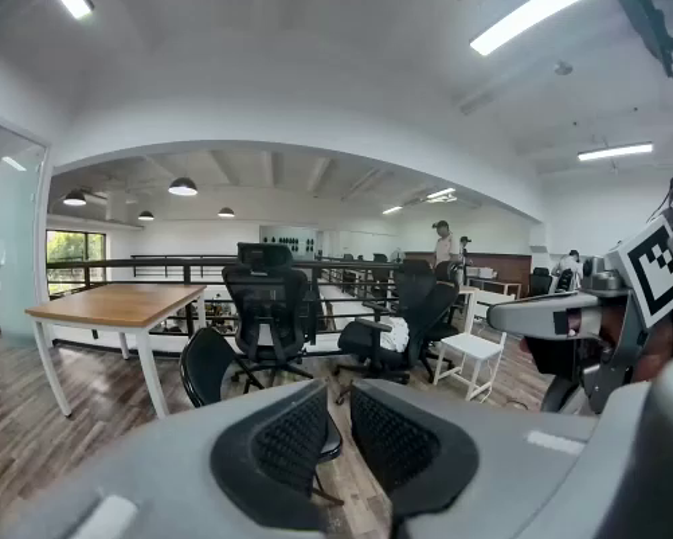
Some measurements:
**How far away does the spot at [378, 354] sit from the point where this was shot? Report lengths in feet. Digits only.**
4.0

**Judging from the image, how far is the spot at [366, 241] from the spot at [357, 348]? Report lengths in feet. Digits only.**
17.0

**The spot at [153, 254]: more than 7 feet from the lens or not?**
Yes

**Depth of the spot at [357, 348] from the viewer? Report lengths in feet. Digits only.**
4.3

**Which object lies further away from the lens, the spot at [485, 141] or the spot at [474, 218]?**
spot at [474, 218]

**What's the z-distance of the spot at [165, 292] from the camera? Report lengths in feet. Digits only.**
4.0

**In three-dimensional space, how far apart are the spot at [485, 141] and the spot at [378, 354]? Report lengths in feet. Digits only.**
11.8

